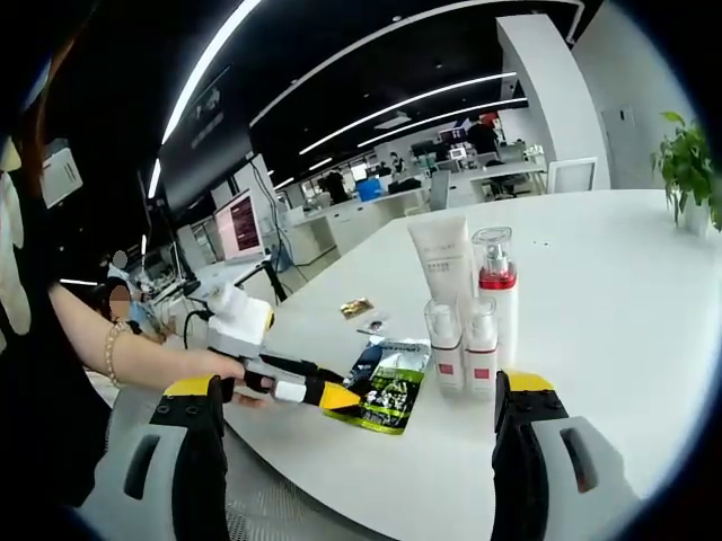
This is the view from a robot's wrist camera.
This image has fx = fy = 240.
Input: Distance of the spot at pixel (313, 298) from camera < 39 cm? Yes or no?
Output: No
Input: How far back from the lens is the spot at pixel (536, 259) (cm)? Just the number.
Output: 40.6
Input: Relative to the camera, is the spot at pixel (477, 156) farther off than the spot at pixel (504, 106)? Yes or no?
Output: No
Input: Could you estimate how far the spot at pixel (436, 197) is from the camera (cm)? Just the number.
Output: 209.3
